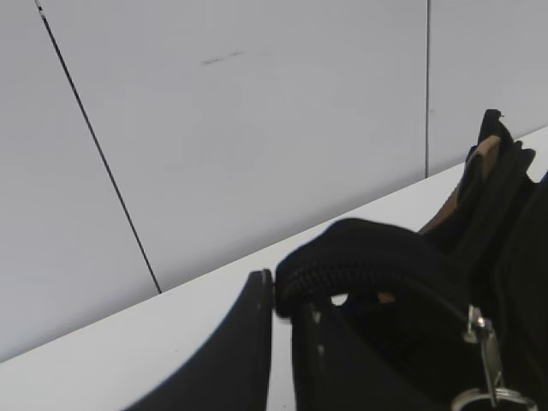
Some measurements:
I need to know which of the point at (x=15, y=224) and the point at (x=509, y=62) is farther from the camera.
The point at (x=509, y=62), I'd say.
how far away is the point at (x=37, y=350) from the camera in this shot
It's 43 centimetres away.
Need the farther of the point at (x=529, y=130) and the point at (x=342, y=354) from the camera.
That would be the point at (x=529, y=130).
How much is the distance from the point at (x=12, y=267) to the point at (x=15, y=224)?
About 5 centimetres.
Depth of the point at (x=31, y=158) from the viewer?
Roughly 37 centimetres.
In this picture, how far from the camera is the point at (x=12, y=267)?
Somewhere near 40 centimetres.
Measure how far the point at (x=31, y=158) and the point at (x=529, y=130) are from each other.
That's roughly 65 centimetres.
